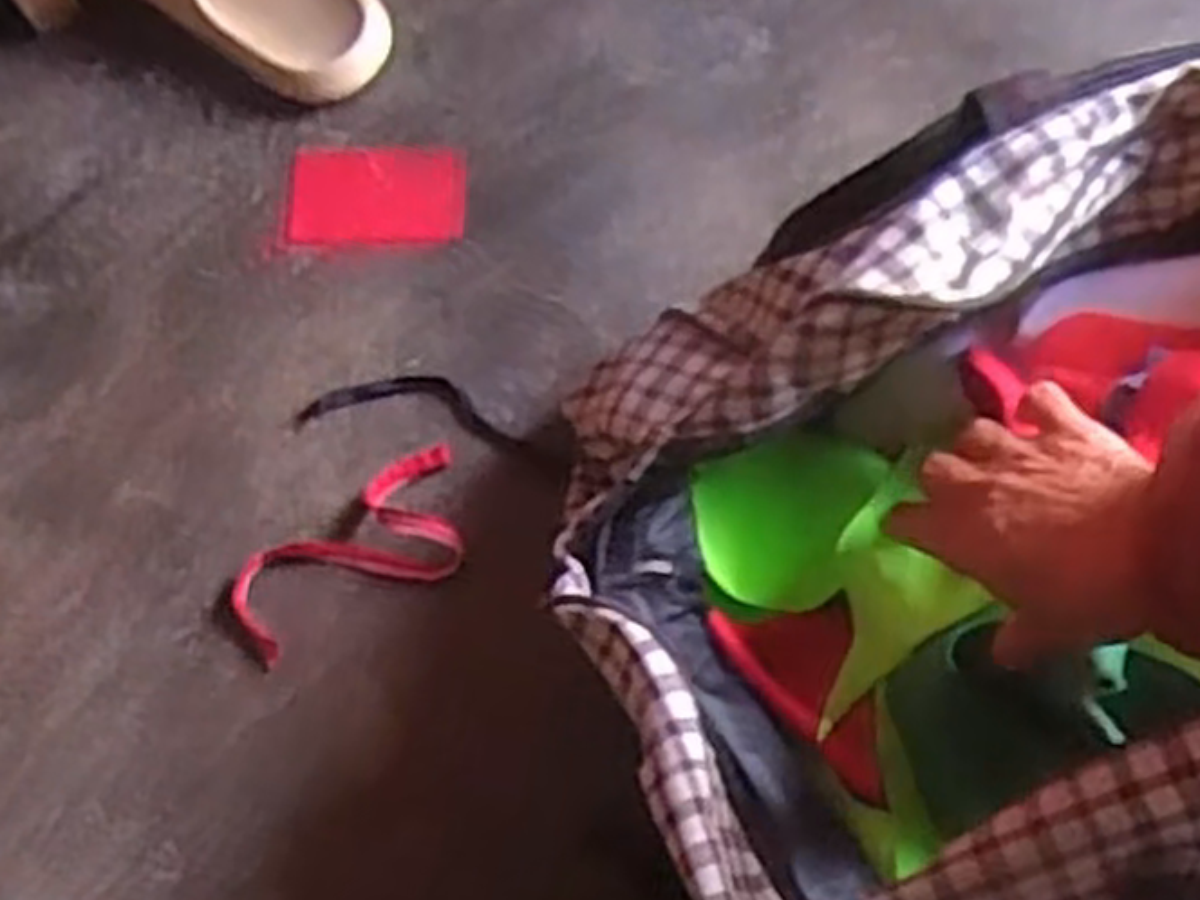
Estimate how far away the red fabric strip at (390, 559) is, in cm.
76.4
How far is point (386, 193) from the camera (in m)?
0.829
